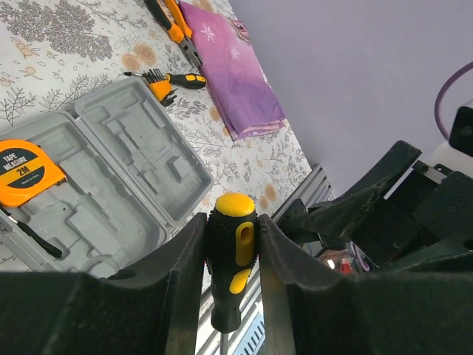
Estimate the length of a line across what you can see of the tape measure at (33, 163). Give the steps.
True span: about 5.4 cm
Edges: (33, 143), (33, 197)
Span in pixels = 197 - 143 = 54 px
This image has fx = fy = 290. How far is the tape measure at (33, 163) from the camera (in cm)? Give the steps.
Depth = focal length * true span / span in pixels = 290 * 5.4 / 54 = 29.0 cm
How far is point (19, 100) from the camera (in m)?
0.311
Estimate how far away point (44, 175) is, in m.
0.283
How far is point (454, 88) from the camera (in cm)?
62.8
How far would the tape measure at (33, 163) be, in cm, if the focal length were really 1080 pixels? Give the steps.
Depth = focal length * true span / span in pixels = 1080 * 5.4 / 54 = 108.0 cm
